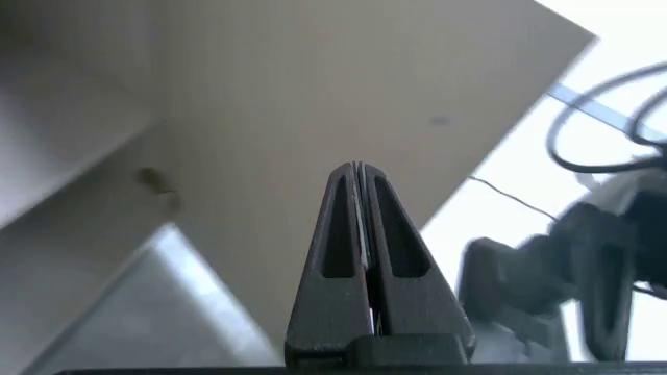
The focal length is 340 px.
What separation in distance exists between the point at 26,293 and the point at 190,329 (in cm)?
29.1

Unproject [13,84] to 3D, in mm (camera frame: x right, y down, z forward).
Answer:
(-445, -146, 457)

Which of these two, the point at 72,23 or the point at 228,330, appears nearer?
the point at 72,23

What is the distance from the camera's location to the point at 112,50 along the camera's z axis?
18.35 inches

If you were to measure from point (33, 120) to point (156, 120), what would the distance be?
5.82 inches

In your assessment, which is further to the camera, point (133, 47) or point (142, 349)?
point (142, 349)

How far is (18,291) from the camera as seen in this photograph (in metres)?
0.53

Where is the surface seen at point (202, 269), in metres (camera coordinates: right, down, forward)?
(-0.313, 0.188, 0.798)

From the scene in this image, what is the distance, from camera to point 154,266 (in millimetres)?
750

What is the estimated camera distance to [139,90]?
494 mm

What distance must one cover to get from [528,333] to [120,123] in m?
0.61

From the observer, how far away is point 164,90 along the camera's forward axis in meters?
0.47

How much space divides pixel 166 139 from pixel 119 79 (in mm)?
107

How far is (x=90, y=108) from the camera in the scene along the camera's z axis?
0.47 metres

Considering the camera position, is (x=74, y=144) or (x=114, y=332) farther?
(x=114, y=332)

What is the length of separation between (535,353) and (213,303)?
25.21 inches

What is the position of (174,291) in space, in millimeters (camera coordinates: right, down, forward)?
(-354, 224, 740)

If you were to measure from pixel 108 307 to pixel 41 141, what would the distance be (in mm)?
395

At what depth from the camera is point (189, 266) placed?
78.4 cm

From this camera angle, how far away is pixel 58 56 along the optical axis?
0.51m

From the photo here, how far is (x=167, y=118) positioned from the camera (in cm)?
50.2
